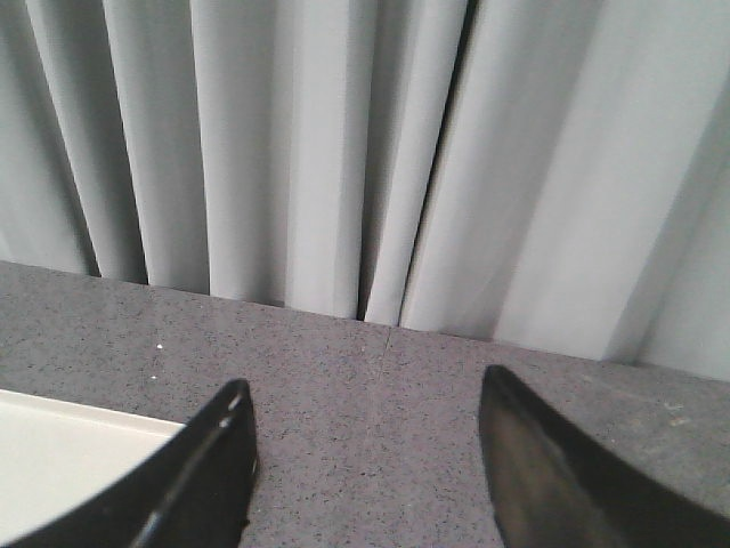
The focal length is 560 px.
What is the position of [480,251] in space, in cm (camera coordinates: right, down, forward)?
(13.3, -1.0, 62.5)

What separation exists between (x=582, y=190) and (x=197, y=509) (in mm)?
564

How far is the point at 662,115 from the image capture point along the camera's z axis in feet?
1.666

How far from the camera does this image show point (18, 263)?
2.385 ft

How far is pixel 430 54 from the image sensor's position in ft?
1.635

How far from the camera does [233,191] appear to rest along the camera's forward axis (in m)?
0.623

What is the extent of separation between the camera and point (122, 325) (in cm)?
63.9

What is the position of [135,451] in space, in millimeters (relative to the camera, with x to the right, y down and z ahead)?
(-198, 167, 497)

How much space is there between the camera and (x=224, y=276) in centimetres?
68.5

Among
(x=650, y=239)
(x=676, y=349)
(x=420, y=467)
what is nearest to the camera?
(x=420, y=467)

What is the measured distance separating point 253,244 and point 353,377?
204mm

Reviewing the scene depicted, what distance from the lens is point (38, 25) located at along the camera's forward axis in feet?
1.824

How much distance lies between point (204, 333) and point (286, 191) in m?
0.186

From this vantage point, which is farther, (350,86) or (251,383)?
(251,383)

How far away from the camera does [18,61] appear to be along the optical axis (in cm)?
60.0

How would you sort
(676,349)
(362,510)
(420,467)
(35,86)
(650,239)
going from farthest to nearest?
(676,349) → (35,86) → (650,239) → (420,467) → (362,510)

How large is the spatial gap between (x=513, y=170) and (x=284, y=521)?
39.2 centimetres

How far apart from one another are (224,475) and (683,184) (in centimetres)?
55.4

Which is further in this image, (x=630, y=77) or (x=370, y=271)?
(x=370, y=271)

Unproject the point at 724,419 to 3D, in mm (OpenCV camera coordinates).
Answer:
(373, 163, 581)

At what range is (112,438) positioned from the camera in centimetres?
50.5

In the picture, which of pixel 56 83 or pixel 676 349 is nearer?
pixel 56 83

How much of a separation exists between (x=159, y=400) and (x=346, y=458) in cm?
19.3
